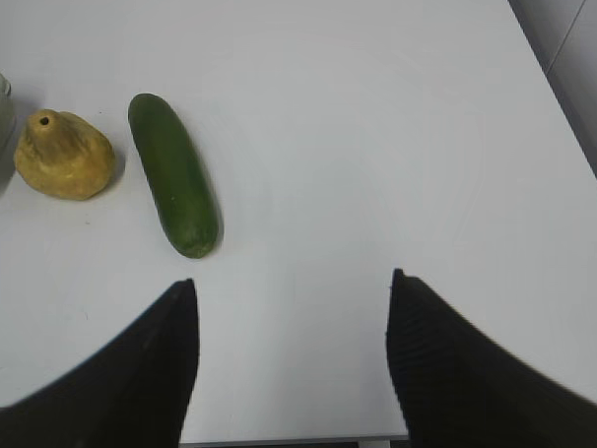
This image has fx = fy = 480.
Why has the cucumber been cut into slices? It hasn't; it's whole.
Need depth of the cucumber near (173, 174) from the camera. 36.7 centimetres
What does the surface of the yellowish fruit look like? It is mottled, with brownish patches over a yellow-green skin.
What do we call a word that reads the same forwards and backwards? A palindrome
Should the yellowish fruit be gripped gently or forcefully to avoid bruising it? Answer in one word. Gently
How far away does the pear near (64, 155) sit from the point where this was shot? 35.5 centimetres
